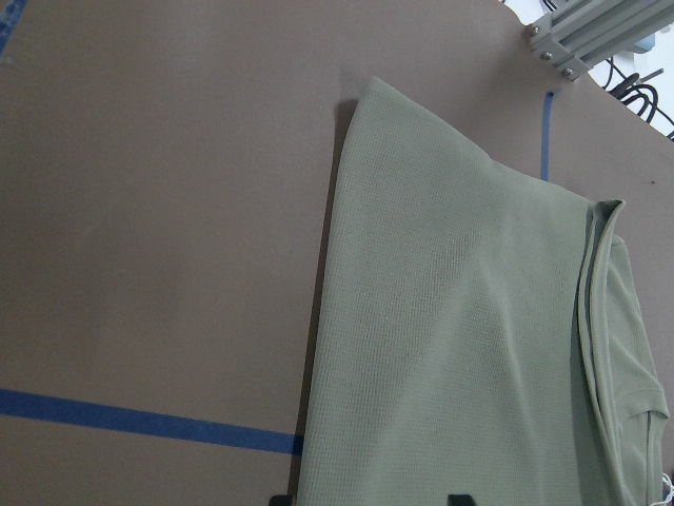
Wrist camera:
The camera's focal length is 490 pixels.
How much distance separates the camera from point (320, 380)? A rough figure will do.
28 centimeters.
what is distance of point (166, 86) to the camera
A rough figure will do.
27 centimeters.
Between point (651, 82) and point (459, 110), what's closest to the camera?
Point (459, 110).
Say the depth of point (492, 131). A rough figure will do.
42 centimeters.
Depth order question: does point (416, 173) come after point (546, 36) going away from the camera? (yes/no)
No.
